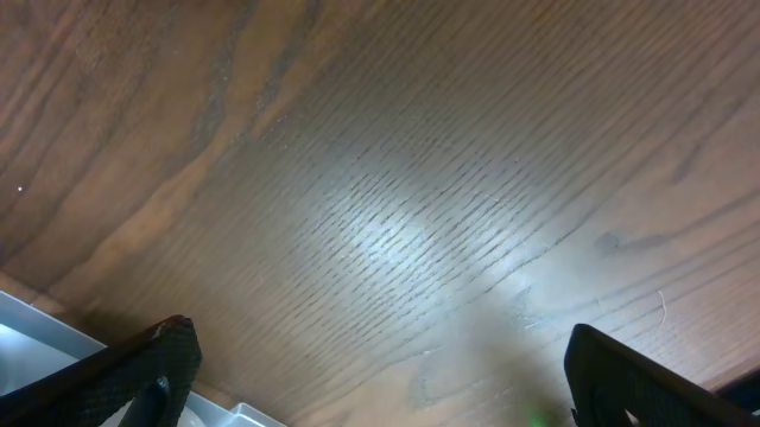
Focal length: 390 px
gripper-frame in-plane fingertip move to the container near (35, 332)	left 20.6 cm / down 9.1 cm
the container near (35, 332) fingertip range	24.9 cm
